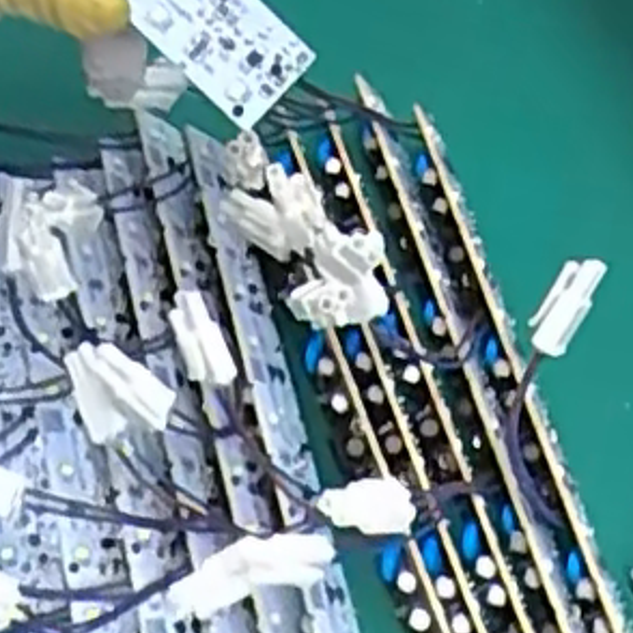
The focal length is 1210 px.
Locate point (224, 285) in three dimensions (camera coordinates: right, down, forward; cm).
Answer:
(-2.7, -0.9, 36.0)

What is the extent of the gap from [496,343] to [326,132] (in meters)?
0.084

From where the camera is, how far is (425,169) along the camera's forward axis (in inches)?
14.97

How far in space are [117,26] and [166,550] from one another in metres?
0.149

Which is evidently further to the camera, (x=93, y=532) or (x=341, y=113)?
(x=341, y=113)

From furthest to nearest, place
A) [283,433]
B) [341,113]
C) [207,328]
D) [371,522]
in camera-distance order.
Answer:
[341,113] > [283,433] > [207,328] > [371,522]

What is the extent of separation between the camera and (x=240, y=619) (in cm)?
33.0

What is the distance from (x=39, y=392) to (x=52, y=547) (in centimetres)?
4.3

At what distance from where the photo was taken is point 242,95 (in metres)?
0.268

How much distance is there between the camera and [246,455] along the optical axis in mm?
345

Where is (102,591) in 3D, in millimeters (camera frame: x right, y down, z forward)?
(-58, 73, 332)

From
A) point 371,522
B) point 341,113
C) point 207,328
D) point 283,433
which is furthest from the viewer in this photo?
point 341,113

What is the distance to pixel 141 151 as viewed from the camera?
0.384 metres

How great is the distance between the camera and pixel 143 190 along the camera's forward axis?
373 mm

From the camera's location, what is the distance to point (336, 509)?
26.8cm

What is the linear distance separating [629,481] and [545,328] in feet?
0.349

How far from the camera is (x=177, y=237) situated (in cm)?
37.0

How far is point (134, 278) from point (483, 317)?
0.345 ft

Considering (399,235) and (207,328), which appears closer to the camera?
(207,328)

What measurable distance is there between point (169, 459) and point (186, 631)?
46mm

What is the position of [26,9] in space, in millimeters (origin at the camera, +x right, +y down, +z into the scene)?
(-63, -67, 260)

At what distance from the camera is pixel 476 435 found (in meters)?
0.341

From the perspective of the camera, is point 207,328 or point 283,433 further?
point 283,433
